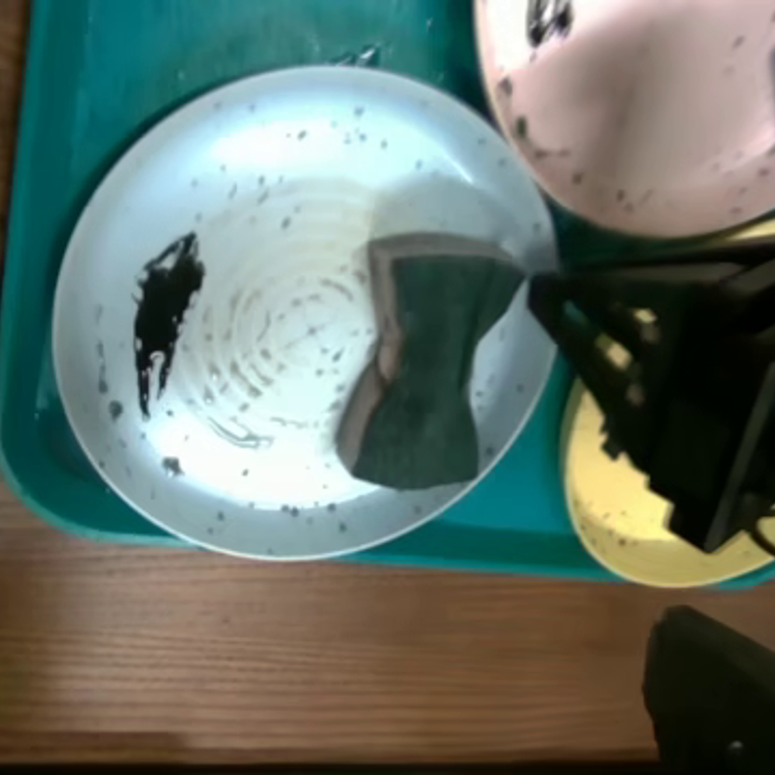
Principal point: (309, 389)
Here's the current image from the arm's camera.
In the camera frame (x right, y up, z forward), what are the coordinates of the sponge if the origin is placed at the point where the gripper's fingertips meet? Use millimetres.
(45, 46, 156)
